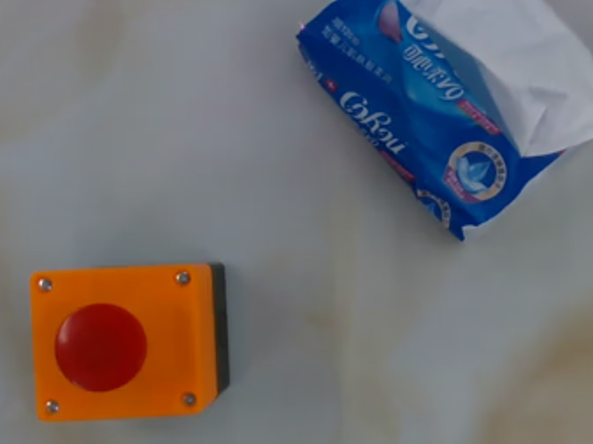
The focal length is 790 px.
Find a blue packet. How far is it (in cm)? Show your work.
Position in the image: (383, 64)
Edge pixels: (328, 6), (513, 201)
Apparent size = √((513 − 328)² + (201 − 6)²) = 269 px
Real size ≈ 13.0 cm
Distance = focal length × real size / apparent size = 790 × 13.0 / 269 = 38.2 cm
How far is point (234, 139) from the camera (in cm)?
43.3
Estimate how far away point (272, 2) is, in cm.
43.2
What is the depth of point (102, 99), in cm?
43.2
